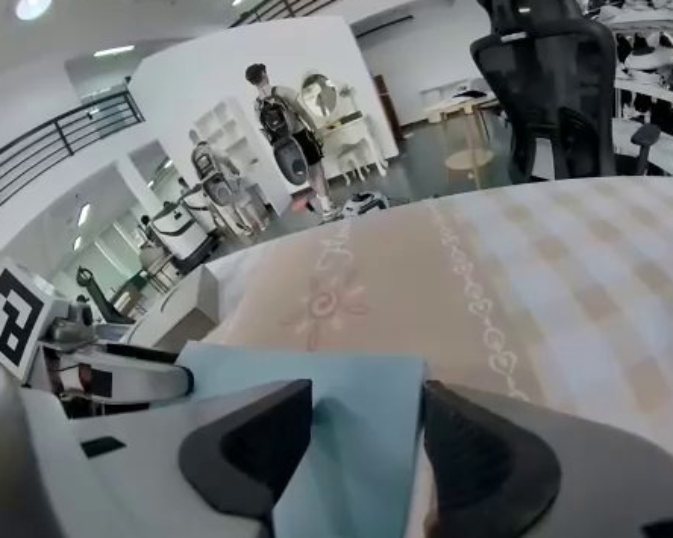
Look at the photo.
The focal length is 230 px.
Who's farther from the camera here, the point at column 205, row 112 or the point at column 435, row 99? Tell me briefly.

The point at column 435, row 99 is further.

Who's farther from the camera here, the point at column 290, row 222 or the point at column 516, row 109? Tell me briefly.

The point at column 290, row 222 is further.

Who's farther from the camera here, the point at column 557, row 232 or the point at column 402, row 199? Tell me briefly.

The point at column 402, row 199 is further.

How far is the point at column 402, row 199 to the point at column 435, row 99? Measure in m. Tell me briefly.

It's about 3.77 metres.

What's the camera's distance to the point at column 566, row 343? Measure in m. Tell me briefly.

Close to 0.11 metres.

